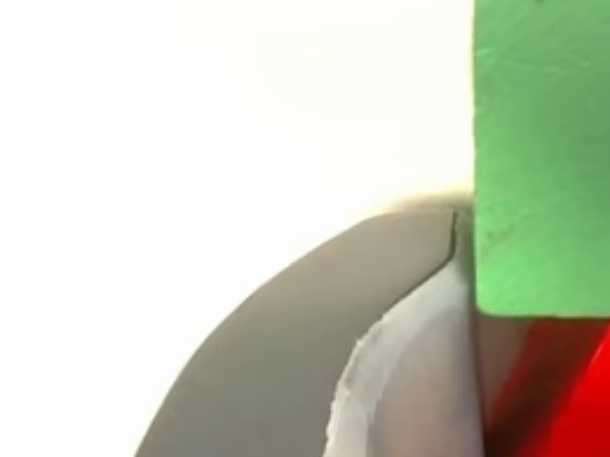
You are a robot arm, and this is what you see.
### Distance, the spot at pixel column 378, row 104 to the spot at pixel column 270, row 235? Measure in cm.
about 2.9 centimeters

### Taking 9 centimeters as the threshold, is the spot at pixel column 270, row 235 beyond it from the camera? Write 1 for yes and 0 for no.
1

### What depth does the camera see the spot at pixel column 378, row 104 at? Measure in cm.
about 14.5 centimeters

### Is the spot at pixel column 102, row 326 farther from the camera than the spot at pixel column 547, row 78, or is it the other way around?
the spot at pixel column 102, row 326

